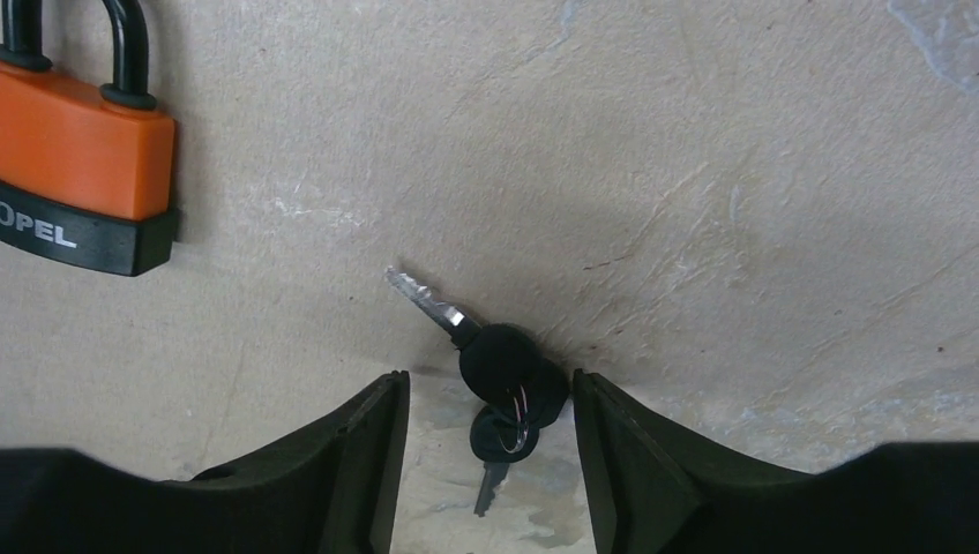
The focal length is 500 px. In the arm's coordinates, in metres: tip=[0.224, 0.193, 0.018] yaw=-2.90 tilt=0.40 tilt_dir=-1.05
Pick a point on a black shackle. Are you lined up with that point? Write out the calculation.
Black shackle: at (127, 83)
Spot straight below the gripper: (492, 372)
Offset right in the picture ≈ -0.086 m
Offset up in the picture ≈ 0.080 m
Picture right, in the arm's axes = (cos(yaw), sin(yaw)) = (cos(-2.90), sin(-2.90)) = (-0.971, -0.239)
Picture up, in the arm's axes = (-sin(yaw), cos(yaw)) = (0.239, -0.971)
Move = offset right · picture right + offset up · picture up = -0.086 · (-0.971, -0.239) + 0.080 · (0.239, -0.971) = (0.103, -0.057) m
Target = tip + move = (0.224, 0.193) + (0.103, -0.057) = (0.327, 0.136) m
Distance to move = √(0.103² + (-0.057)²) = 0.118 m
Lined up (within 0.02 m)? 0.118 ≥ 0.02, so no
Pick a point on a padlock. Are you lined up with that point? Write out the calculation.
Padlock: at (87, 135)
Spot straight below the gripper: (492, 372)
Offset right in the picture ≈ -0.093 m
Offset up in the picture ≈ 0.069 m
Picture right, in the arm's axes = (cos(yaw), sin(yaw)) = (cos(-2.90), sin(-2.90)) = (-0.971, -0.239)
Picture up, in the arm's axes = (-sin(yaw), cos(yaw)) = (0.239, -0.971)
Move = offset right · picture right + offset up · picture up = -0.093 · (-0.971, -0.239) + 0.069 · (0.239, -0.971) = (0.107, -0.045) m
Target = tip + move = (0.224, 0.193) + (0.107, -0.045) = (0.331, 0.148) m
Distance to move = √(0.107² + (-0.045)²) = 0.116 m
Lined up (within 0.02 m)? 0.116 ≥ 0.02, so no
